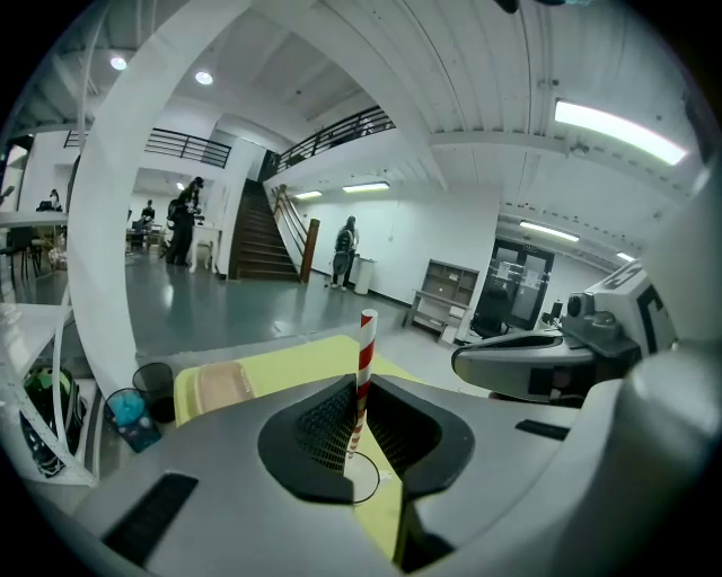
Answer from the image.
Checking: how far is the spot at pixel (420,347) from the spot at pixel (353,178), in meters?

roughly 3.81 m

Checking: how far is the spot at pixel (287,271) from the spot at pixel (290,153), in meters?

roughly 4.07 m

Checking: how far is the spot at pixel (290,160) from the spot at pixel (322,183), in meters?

roughly 1.60 m

